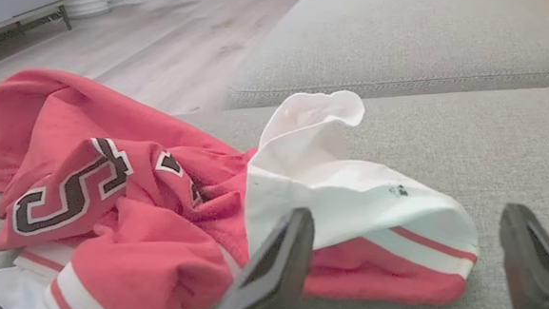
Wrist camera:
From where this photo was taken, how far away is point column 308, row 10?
Maybe 91 cm.
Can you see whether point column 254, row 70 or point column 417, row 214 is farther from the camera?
Probably point column 254, row 70.
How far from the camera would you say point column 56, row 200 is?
25 cm.
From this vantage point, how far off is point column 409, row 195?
Its depth is about 19 cm.
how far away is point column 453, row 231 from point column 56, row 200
My estimate is 19 cm.
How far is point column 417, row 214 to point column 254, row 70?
~53 cm
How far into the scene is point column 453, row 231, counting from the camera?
Around 19 cm.
